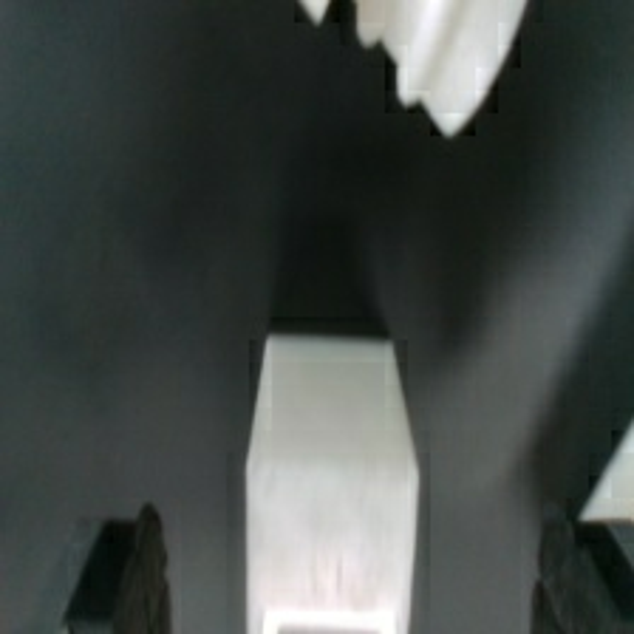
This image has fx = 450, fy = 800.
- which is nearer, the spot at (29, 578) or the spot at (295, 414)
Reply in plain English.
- The spot at (295, 414), by the look of it.
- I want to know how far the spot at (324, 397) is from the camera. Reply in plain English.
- 3.5 inches or so.
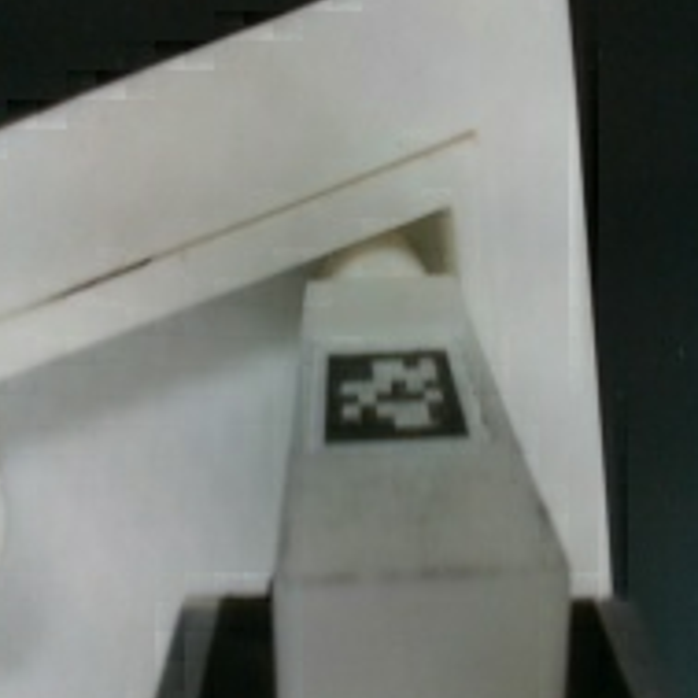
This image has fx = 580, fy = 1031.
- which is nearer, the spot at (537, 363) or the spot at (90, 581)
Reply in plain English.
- The spot at (537, 363), by the look of it.
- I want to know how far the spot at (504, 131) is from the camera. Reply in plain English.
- 4.6 inches or so.
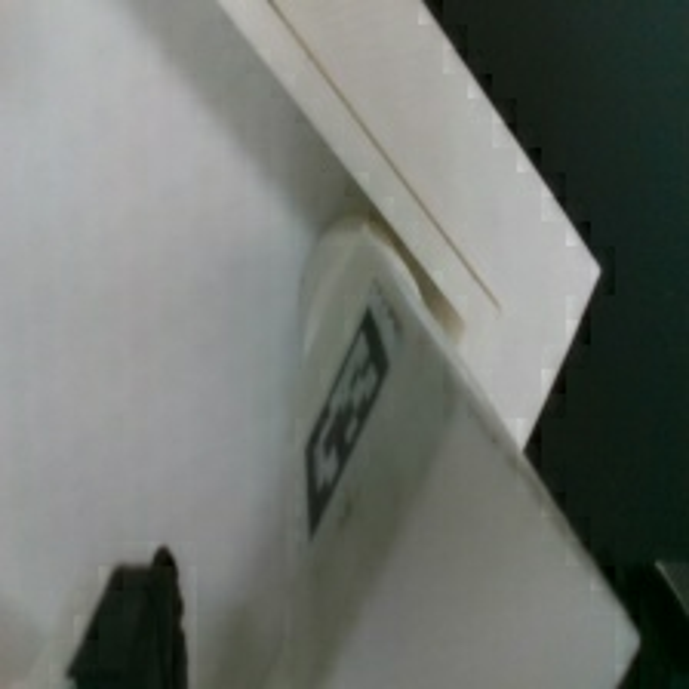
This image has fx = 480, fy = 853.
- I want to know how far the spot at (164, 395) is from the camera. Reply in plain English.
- 5.8 inches or so.
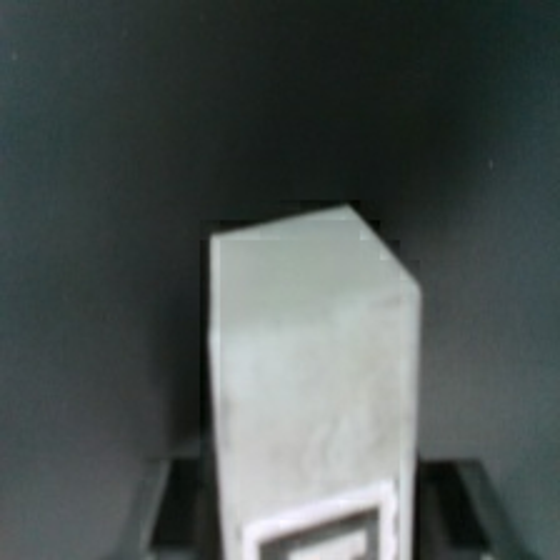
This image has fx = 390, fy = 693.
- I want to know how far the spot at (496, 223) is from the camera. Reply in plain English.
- 3.9 inches or so.
